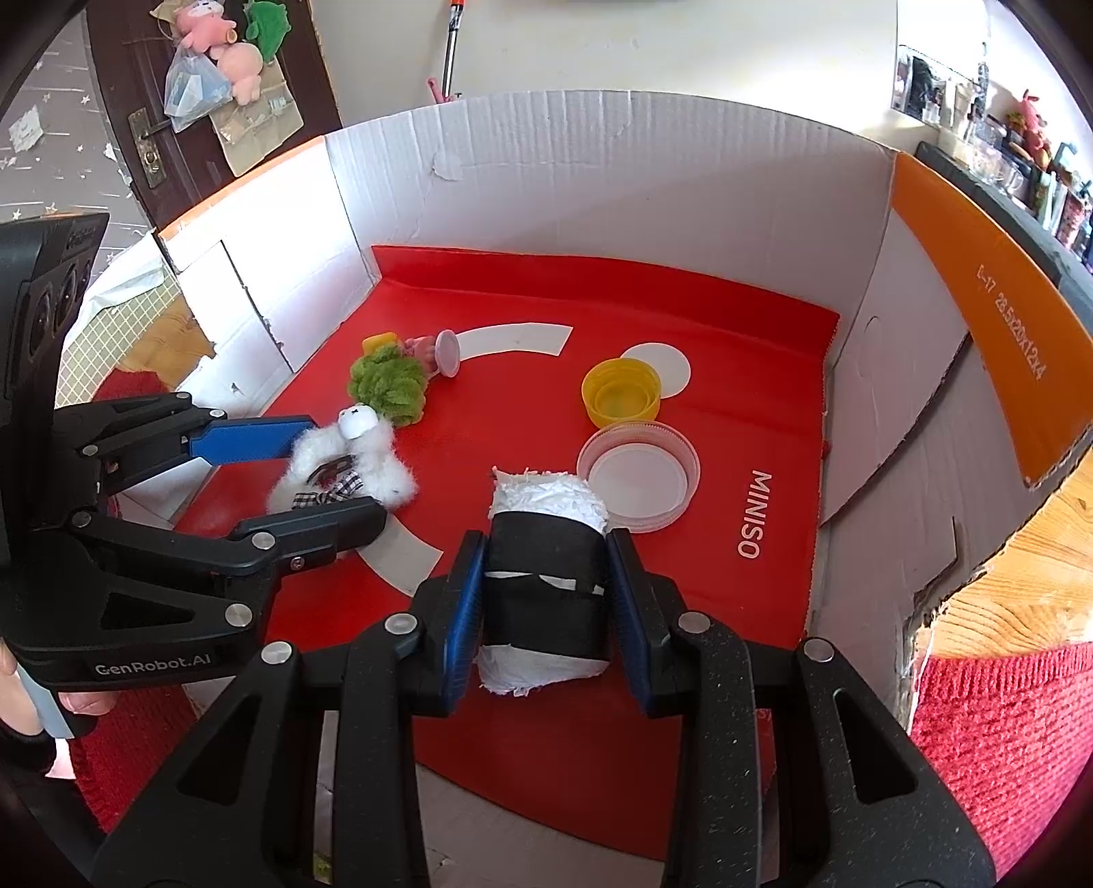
What's the distance from my viewpoint to the yellow cap at (620,393)?
159 mm

What's the distance from my viewpoint to the black-and-white roll at (547,567)?
100 mm

The yellow cap at (620,393): how wide?
31 mm

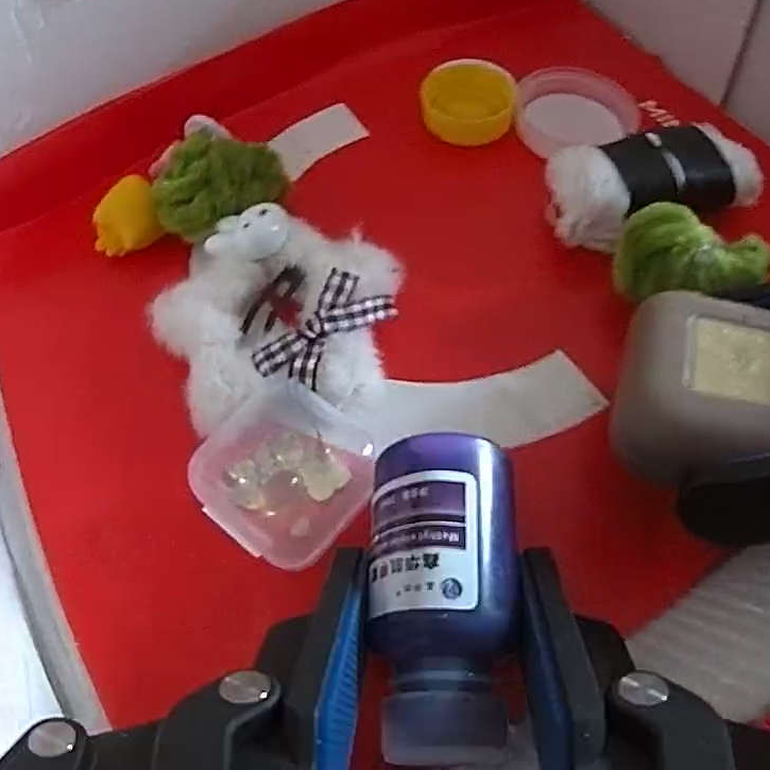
What's the distance from my viewpoint to the dark blue bottle at (434,536)?
104 mm

What's the distance from my viewpoint to the white plush animal at (269,302)?
151 mm

The dark blue bottle at (434,536): how wide?
26 mm

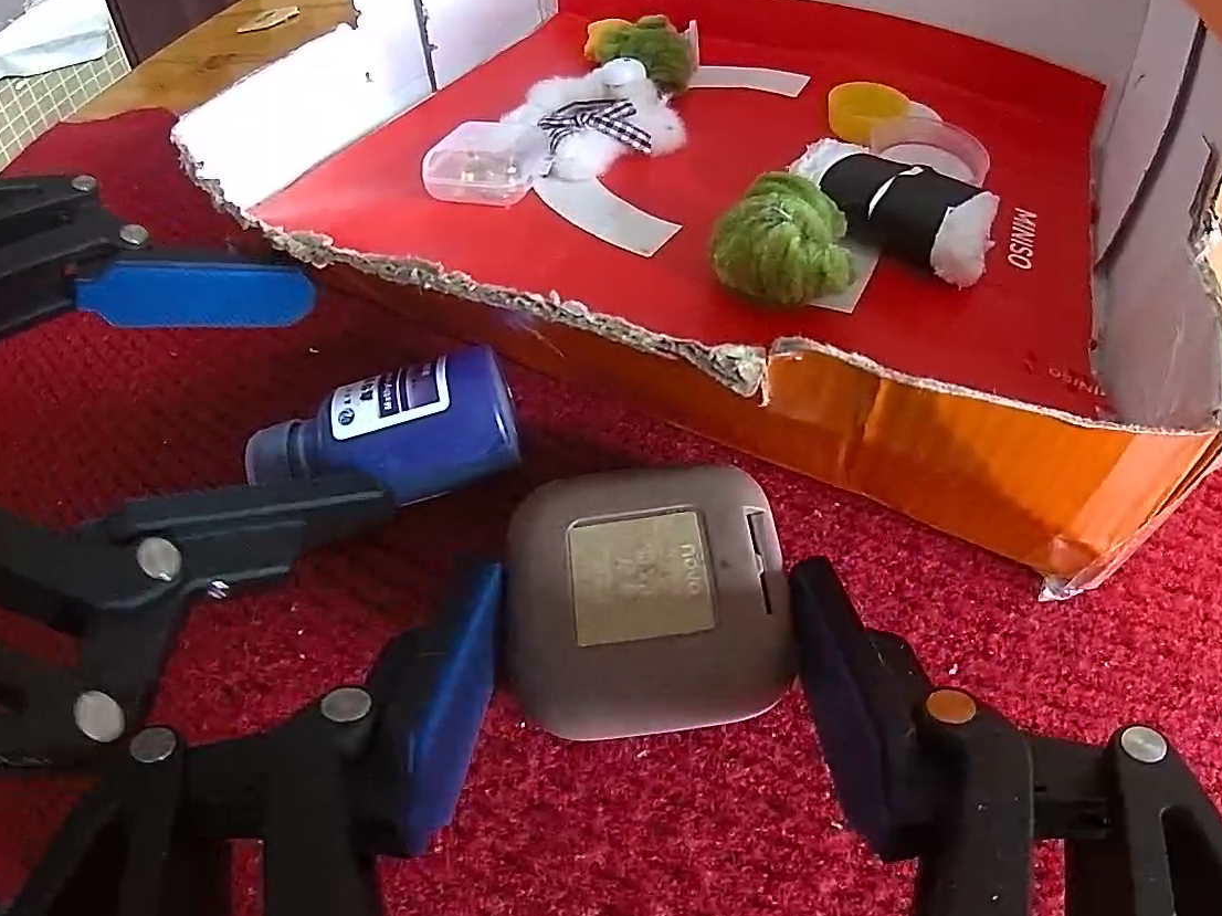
What's the distance from my viewpoint to the grey square case at (650,601)?
105 mm

What's the distance from my viewpoint to the cardboard box at (926,446)?
94 mm

The grey square case at (650,601): how wide?
46 mm

